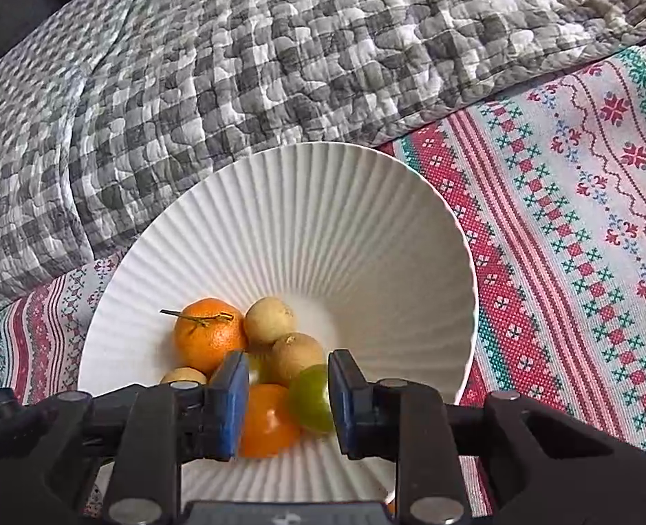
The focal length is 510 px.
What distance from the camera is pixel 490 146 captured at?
238 mm

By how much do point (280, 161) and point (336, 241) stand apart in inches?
2.25

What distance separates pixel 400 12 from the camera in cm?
27.8

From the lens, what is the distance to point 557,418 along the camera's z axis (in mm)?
80

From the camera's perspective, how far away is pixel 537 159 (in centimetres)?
23.6

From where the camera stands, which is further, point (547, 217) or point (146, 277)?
point (146, 277)

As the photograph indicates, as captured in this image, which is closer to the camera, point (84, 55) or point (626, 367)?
point (626, 367)

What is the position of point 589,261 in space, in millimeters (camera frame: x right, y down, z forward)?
(118, 1, 205)

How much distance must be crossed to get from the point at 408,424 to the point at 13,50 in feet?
2.74

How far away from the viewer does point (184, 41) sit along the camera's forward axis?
0.35 metres

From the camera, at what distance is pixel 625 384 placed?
0.17 m

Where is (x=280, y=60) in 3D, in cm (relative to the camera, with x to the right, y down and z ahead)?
(-2.5, -12.5, 29.9)

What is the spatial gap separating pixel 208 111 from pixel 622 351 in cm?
27.2

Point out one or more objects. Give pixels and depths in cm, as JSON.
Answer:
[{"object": "white ribbed plate", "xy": [324, 189], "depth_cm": 26.1}, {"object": "grey checked quilt", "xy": [289, 17], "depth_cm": 31.1}, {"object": "green citrus", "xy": [314, 399], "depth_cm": 19.4}, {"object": "stemmed mandarin", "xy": [210, 334], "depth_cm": 24.0}]

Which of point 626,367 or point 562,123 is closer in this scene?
point 626,367

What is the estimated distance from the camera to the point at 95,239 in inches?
13.78

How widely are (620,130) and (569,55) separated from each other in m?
0.05

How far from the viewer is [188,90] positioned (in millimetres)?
321
